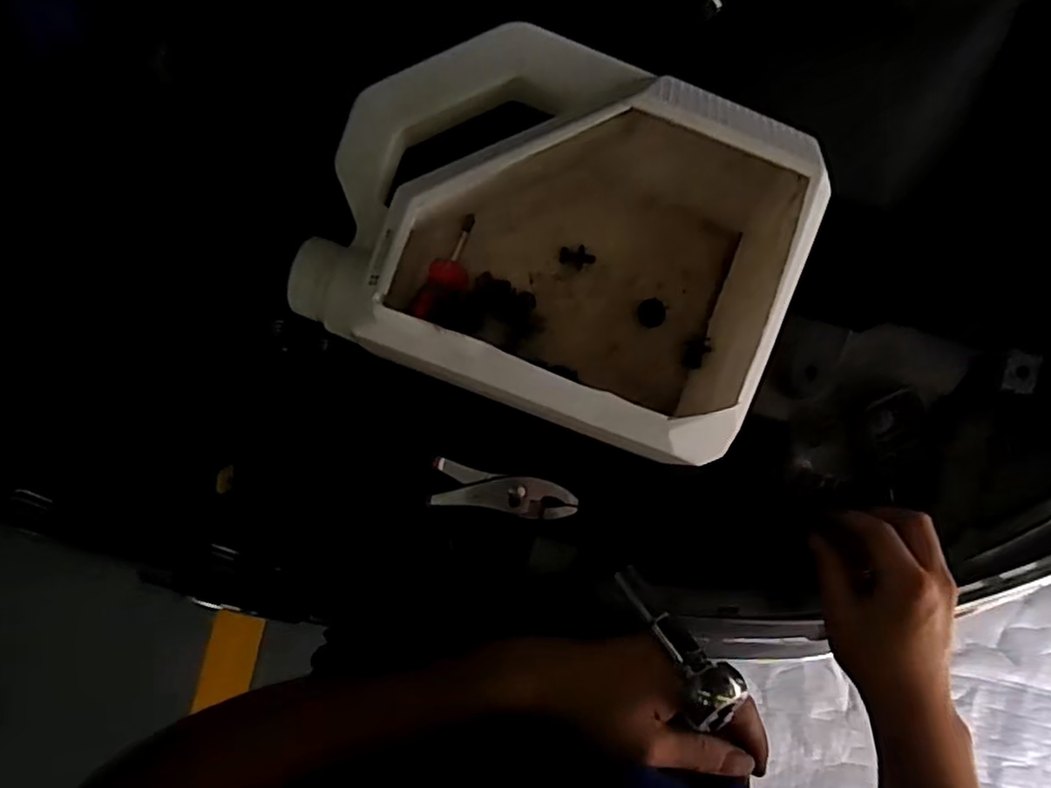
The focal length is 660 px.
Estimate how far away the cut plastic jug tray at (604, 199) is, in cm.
41.0
